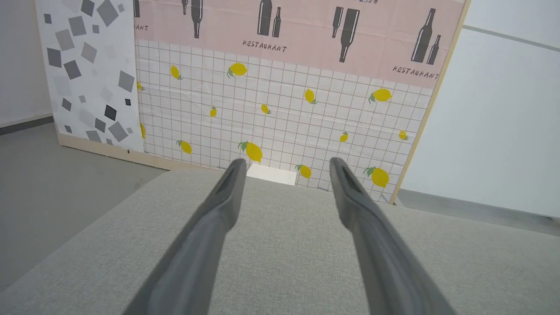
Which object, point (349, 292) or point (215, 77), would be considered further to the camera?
point (215, 77)

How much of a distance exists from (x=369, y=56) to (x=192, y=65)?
27.79 inches

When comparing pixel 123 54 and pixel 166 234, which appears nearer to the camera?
pixel 166 234

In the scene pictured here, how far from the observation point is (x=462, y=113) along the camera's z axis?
959 mm

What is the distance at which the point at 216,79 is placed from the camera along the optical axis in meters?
0.899

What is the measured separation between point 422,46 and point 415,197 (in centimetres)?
77.8

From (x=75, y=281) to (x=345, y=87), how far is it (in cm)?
88.6

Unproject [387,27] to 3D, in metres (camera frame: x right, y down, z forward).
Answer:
(0.392, -0.438, 0.754)

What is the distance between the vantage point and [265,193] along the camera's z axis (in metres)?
0.444

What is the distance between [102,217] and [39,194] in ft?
2.798

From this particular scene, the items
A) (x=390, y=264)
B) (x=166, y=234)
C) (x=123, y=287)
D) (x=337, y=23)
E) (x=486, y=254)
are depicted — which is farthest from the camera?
(x=337, y=23)

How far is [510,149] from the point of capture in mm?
984

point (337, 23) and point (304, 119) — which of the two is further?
point (304, 119)

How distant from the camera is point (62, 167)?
39.68 inches

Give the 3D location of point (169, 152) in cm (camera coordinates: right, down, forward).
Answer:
(-54.3, 1.1, 106.9)

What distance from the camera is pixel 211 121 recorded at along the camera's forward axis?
975mm

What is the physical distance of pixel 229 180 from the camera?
0.308 feet

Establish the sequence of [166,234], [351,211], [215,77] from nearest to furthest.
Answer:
[351,211], [166,234], [215,77]

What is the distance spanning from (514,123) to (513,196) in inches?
16.49

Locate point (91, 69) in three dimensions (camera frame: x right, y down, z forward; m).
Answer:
(-0.856, -0.370, 0.954)

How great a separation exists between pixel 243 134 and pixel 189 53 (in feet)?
1.309

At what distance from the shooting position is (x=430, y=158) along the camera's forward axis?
1.056 metres

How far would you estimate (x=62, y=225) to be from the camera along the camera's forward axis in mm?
722
